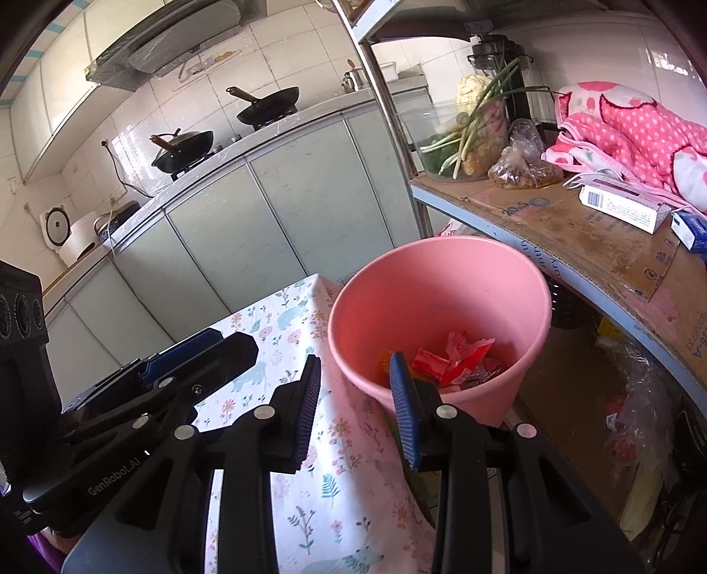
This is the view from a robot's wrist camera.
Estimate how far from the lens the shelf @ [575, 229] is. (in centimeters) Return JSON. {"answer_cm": 23.2}
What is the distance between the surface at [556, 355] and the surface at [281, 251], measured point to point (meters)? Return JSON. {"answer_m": 1.006}
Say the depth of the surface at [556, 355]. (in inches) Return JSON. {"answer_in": 19.2}
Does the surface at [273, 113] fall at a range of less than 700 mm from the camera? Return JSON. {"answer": false}
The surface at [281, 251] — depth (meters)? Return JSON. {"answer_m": 1.070}
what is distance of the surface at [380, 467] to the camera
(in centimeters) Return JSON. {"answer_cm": 20.1}
